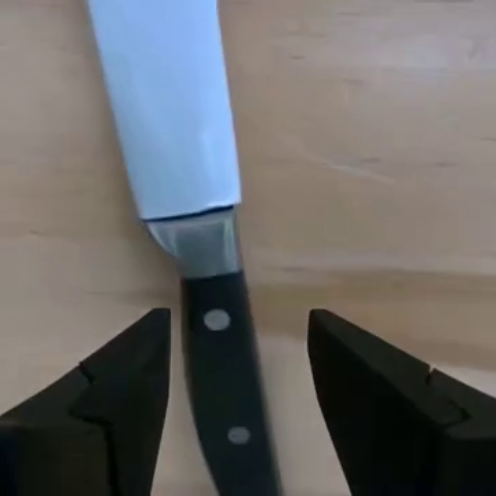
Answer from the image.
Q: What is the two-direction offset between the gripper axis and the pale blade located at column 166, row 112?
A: left: 0.017 meters and up: 0.051 meters
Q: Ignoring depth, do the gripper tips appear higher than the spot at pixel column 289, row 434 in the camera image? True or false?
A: true
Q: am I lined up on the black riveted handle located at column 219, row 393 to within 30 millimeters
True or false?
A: true
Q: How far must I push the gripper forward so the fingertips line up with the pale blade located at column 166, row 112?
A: approx. 0.006 meters
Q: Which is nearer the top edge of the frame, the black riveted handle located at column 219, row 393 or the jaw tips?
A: the jaw tips
